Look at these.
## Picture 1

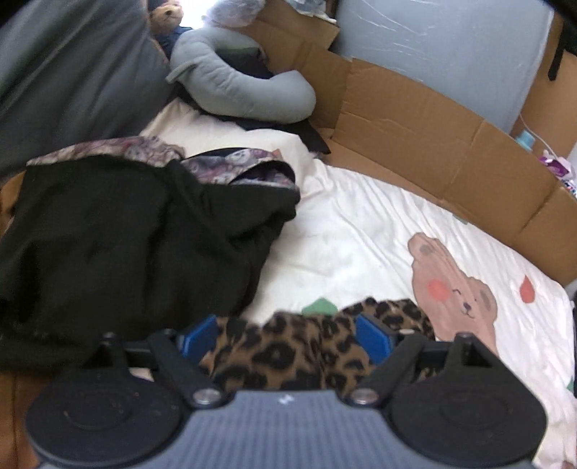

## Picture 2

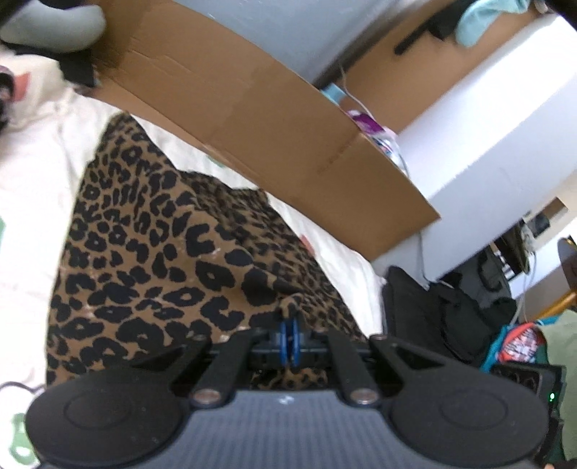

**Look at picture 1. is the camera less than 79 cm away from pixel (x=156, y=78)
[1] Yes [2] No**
[1] Yes

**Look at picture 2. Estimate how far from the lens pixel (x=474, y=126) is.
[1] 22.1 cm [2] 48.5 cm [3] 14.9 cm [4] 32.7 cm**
[2] 48.5 cm

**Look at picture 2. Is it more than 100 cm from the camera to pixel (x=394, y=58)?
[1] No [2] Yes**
[1] No

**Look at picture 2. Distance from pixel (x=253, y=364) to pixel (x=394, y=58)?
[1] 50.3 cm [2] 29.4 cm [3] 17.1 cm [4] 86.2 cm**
[4] 86.2 cm

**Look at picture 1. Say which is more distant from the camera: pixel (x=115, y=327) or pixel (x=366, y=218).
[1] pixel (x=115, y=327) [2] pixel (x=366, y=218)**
[2] pixel (x=366, y=218)

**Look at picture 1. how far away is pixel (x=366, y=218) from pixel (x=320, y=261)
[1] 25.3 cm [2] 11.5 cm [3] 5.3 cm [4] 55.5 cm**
[2] 11.5 cm

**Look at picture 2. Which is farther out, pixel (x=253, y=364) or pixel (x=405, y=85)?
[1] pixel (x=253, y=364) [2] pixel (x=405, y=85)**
[2] pixel (x=405, y=85)

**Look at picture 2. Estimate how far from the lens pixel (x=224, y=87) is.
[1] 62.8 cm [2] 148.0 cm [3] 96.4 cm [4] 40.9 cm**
[4] 40.9 cm

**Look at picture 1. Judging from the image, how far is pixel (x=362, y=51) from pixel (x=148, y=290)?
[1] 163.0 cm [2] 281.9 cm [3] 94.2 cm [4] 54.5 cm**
[4] 54.5 cm

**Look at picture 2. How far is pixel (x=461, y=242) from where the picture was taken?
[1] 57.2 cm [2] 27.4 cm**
[1] 57.2 cm

